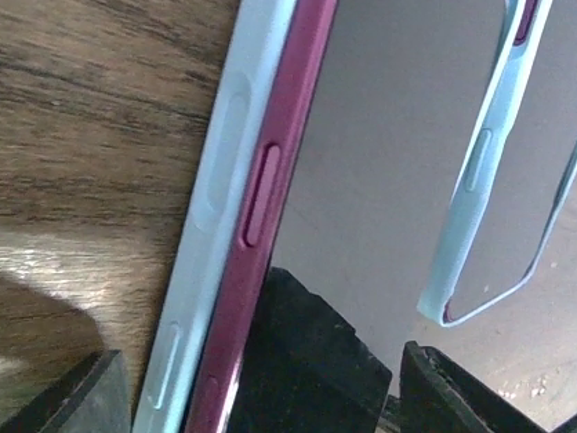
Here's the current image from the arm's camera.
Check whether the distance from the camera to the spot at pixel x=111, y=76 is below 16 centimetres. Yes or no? Yes.
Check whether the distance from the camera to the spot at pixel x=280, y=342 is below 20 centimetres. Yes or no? Yes.
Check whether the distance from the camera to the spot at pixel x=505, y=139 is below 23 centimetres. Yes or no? Yes.
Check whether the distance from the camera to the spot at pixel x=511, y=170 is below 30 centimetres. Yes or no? Yes.
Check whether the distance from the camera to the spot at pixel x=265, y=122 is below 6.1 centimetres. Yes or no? No.
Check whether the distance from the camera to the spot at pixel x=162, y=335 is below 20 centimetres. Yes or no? Yes.
